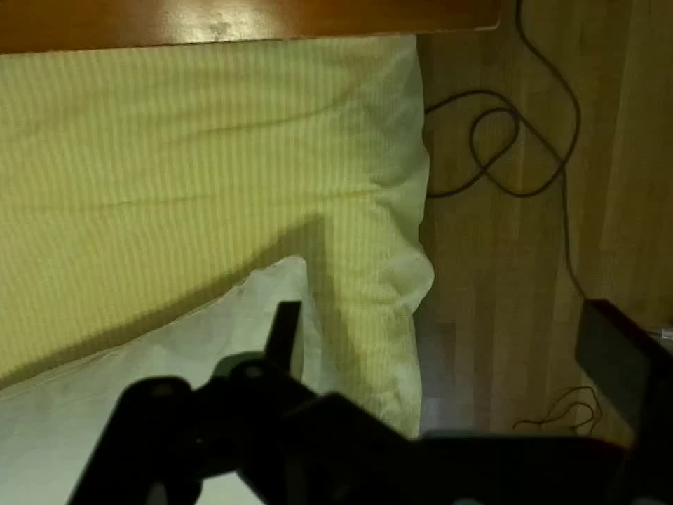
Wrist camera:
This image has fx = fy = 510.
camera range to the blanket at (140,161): 44 cm.
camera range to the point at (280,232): 47 cm.
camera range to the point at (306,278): 38 cm.
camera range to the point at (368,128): 47 cm.
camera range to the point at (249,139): 43 cm.
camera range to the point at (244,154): 44 cm.
